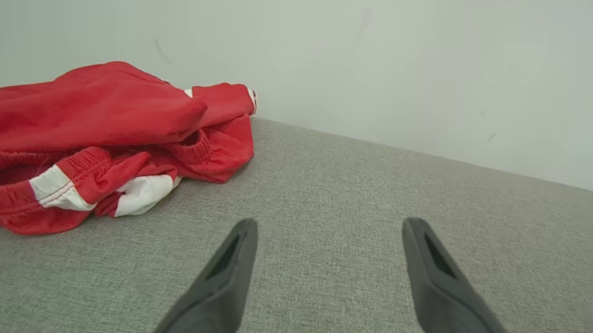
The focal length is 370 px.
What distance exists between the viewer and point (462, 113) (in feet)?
1.929

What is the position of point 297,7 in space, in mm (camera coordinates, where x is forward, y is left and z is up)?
(552, -2, 233)

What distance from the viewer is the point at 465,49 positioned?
0.546 metres

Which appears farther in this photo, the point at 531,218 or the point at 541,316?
the point at 531,218

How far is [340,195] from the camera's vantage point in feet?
1.015

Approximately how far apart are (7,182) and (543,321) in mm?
364

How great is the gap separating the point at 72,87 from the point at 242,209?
0.157 meters

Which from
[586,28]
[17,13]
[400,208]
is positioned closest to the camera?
[400,208]

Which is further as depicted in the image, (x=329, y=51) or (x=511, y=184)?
(x=329, y=51)

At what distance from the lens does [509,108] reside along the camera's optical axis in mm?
575

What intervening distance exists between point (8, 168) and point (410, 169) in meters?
0.343

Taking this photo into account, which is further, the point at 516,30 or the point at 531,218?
the point at 516,30

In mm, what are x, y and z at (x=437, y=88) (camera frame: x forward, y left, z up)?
(575, -224, 124)

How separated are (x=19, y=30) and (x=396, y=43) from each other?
59.4 centimetres

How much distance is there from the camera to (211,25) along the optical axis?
1.890 ft

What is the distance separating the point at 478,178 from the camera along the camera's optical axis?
0.401m

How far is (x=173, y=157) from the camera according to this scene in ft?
0.927

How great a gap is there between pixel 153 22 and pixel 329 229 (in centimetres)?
47.7

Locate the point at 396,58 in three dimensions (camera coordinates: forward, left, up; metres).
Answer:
(0.564, -0.154, 0.165)

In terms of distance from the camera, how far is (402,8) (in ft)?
1.753

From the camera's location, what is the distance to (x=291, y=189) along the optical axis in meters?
0.307

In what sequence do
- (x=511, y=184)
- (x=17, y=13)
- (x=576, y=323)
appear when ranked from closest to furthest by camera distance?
(x=576, y=323), (x=511, y=184), (x=17, y=13)

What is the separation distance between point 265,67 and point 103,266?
43.7 cm
